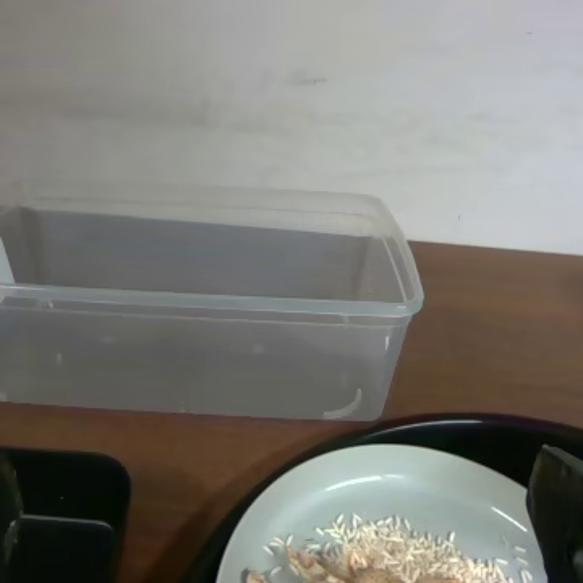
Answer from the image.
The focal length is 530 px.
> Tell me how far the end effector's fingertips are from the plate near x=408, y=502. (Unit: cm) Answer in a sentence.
Measured at the fingertips, my distance to the plate near x=408, y=502 is 22.0 centimeters.
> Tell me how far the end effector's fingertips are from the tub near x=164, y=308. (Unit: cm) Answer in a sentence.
Measured at the fingertips, my distance to the tub near x=164, y=308 is 20.5 centimeters.
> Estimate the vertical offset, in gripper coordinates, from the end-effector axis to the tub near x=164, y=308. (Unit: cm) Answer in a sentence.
In gripper coordinates, the vertical correction needed to align with the tub near x=164, y=308 is 6.3 centimeters down.
